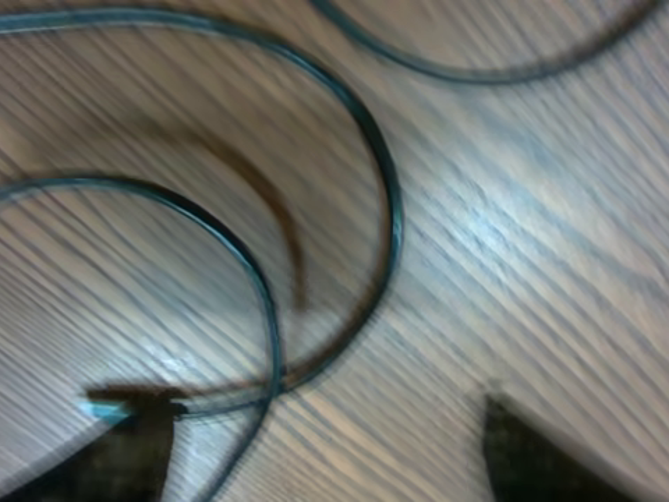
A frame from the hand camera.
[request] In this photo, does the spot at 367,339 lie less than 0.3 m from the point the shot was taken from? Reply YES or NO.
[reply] YES.
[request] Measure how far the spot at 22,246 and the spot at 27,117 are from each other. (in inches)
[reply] Roughly 1.8 in.
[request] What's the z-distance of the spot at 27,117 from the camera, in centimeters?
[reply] Roughly 15.0 cm.
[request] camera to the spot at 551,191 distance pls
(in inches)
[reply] Roughly 6.3 in.
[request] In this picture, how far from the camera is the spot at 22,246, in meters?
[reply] Roughly 0.163 m.
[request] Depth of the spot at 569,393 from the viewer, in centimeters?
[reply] Roughly 18.3 cm.
